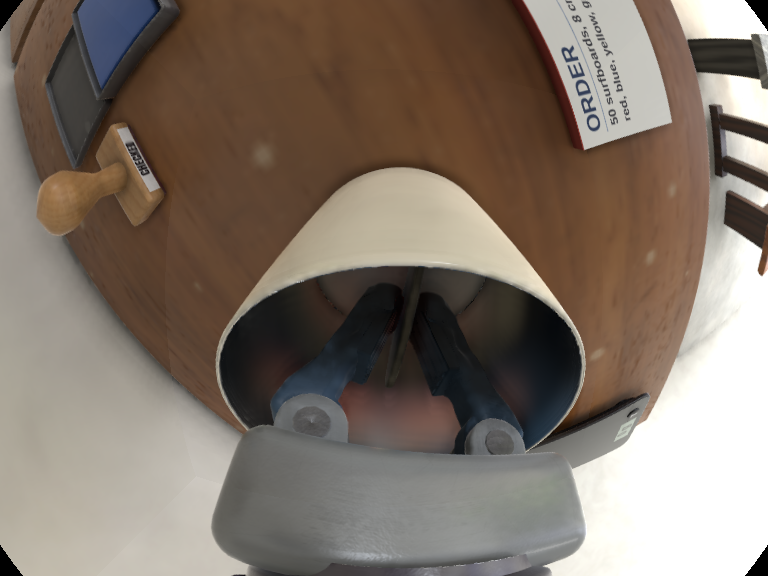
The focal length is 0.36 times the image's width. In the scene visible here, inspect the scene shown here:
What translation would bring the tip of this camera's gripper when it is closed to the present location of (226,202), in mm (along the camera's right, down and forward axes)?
(-94, -55, 7)

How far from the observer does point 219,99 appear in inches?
3.88

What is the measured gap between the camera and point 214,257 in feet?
0.485

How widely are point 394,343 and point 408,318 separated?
0.016 metres

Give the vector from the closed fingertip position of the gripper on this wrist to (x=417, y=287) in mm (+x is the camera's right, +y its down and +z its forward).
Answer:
(3, -9, -21)

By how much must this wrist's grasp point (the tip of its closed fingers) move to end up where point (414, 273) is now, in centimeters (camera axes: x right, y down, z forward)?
(0.3, -1.4, -1.9)

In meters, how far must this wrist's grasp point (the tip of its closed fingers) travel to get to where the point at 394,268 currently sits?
0.027

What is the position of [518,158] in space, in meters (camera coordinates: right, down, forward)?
(0.063, -0.061, 0.111)

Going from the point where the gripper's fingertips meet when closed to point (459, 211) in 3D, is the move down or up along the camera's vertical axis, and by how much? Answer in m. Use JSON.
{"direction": "up", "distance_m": 0.027}

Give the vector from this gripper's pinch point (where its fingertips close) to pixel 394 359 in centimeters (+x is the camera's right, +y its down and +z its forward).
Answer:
(-0.5, 1.9, -1.9)

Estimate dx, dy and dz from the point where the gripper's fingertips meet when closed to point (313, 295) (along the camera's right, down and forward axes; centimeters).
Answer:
(-4.5, -0.5, 1.9)

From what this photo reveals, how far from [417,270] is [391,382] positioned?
0.045 meters

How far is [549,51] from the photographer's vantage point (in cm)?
7.3

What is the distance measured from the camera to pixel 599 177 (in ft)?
0.358

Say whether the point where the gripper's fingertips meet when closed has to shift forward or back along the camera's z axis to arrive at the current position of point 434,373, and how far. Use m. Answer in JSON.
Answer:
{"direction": "back", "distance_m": 0.030}

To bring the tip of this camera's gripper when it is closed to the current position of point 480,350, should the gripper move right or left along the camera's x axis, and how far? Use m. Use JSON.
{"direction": "right", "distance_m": 0.037}

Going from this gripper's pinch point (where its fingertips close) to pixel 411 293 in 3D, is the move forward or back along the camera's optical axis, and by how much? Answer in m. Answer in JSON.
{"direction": "back", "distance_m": 0.021}

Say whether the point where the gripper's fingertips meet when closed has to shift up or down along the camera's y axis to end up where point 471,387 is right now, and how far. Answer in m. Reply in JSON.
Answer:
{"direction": "down", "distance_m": 0.023}

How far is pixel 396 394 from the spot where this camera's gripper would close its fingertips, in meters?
0.043
